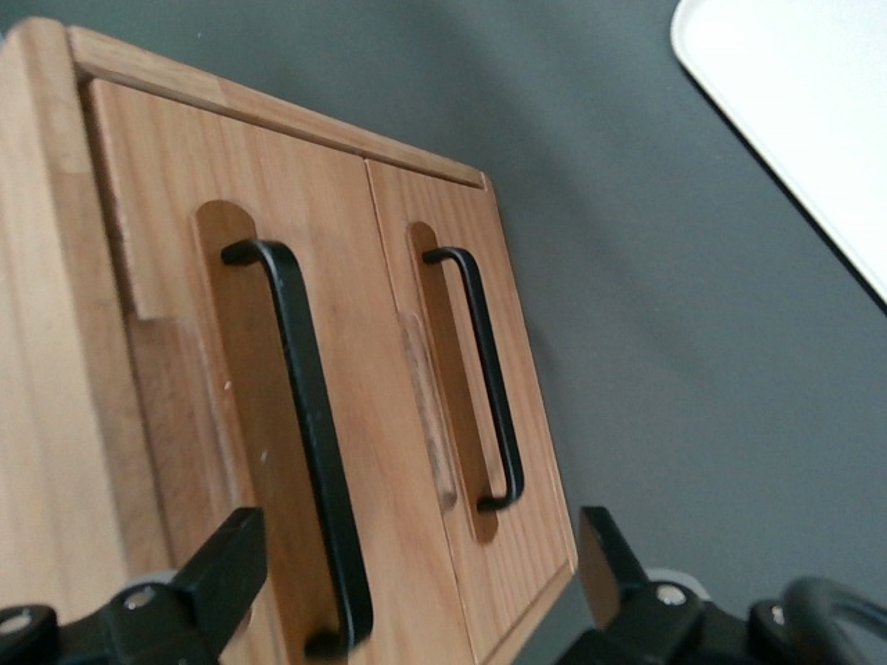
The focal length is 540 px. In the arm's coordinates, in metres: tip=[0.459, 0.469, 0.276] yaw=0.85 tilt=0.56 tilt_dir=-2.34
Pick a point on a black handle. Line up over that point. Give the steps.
Black handle: pixel (279, 262)
Going straight down, the gripper lands at: (647, 365)
Offset right in the image ≈ -0.074 m
Offset up in the image ≈ 0.076 m
Image right, in the arm's axes = (cos(yaw), sin(yaw)) = (cos(0.85), sin(0.85)) = (0.660, 0.751)
Image up, in the arm's axes = (-sin(yaw), cos(yaw)) = (-0.751, 0.660)
Move = offset right × image right + offset up × image up = -0.074 × (0.660, 0.751) + 0.076 × (-0.751, 0.660) = (-0.106, -0.005) m
Target = tip + move = (0.459, 0.469) + (-0.106, -0.005) = (0.353, 0.464) m
Distance to move = √((-0.106)² + (-0.005)²) = 0.106 m
Lined up already (within 0.02 m)? 0.106 ≥ 0.02, so no
